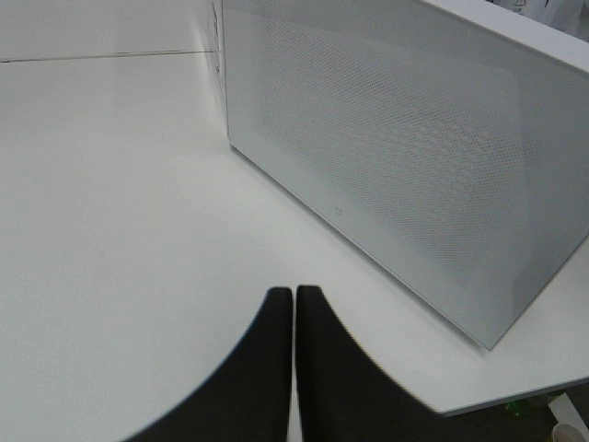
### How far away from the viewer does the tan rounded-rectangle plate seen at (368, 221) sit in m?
not in the image

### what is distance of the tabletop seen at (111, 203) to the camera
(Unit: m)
0.466 m

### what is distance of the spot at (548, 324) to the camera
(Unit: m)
0.402 m

